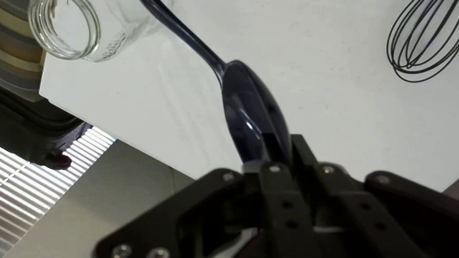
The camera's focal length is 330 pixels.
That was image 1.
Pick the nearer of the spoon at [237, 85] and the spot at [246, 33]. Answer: spoon at [237, 85]
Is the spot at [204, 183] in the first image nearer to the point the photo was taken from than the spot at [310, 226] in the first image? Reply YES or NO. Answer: NO
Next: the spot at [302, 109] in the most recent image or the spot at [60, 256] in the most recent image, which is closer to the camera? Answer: spot at [302, 109] in the most recent image
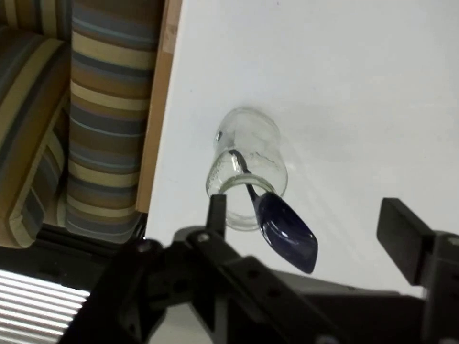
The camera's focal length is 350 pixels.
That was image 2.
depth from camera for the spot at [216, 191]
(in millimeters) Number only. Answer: 358
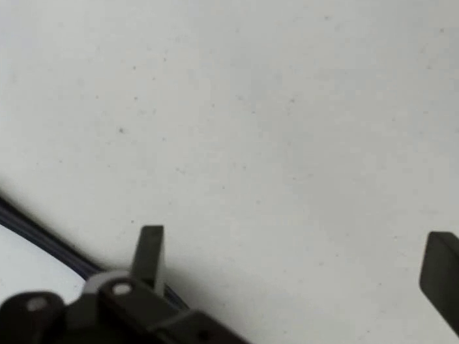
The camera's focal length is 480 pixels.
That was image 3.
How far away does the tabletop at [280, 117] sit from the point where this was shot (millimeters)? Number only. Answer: 236
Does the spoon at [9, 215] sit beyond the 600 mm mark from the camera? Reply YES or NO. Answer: NO
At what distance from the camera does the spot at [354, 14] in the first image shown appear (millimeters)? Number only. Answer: 379
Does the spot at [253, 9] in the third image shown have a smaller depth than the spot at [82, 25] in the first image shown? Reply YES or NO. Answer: YES
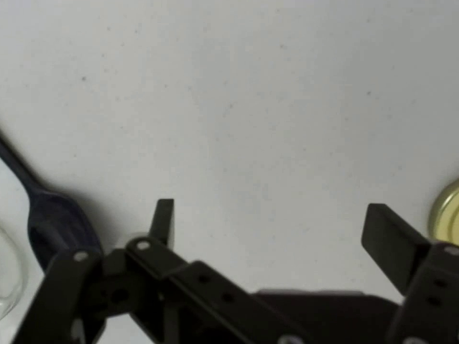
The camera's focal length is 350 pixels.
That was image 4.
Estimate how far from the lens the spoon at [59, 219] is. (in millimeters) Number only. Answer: 214
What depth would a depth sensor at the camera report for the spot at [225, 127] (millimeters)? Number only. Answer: 202
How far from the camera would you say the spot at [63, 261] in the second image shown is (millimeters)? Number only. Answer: 914
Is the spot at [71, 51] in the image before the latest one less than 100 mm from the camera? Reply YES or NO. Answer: NO
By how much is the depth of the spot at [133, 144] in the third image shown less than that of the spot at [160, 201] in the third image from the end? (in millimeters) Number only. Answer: 310
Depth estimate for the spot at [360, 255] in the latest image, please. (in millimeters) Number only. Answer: 214
